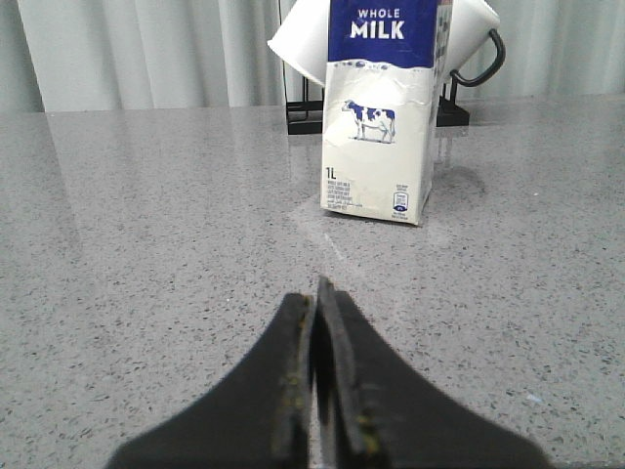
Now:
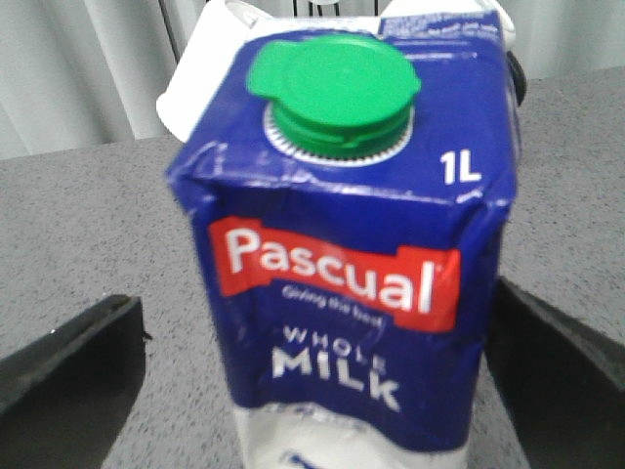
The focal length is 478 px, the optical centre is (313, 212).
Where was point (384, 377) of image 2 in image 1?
[398, 23]
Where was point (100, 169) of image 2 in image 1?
[205, 113]
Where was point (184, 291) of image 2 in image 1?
[266, 154]
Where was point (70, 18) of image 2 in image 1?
[205, 14]
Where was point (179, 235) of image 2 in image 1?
[262, 137]
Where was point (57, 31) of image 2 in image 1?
[194, 22]
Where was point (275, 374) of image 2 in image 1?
[351, 36]
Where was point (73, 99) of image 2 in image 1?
[193, 70]
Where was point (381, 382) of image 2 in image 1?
[396, 27]
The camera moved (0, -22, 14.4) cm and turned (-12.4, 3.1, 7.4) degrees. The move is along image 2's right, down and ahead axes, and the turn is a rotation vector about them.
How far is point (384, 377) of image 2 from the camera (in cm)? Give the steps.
Match in image 1: (398, 23)
Lens distortion: small
Corrected for the turn = (398, 23) rotated by (12.4, -3.1, -7.4) degrees = (345, -117)
Parallax in y = -117 - 377 = -494 px
Pixels from centre = -117 - 212 = -329 px
Depth = (focal length × move down - pixels from centre × move ahead) / parallax = (478 × (-22) - (-329) × 14.4) / (-494) = (-10516 - (-4737.6)) / (-494) = -5778.4 / (-494) = 11.7 cm
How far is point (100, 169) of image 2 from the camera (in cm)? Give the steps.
Match in image 1: (205, 113)
Lens distortion: small
Corrected for the turn = (205, 113) rotated by (12.4, -3.1, -7.4) degrees = (149, 14)
Parallax in y = 14 - 169 = -155 px
Pixels from centre = 14 - 212 = -198 px
Depth = (focal length × move down - pixels from centre × move ahead) / parallax = (478 × (-22) - (-198) × 14.4) / (-155) = (-10516 - (-2851.2)) / (-155) = -7664.8 / (-155) = 49.5 cm
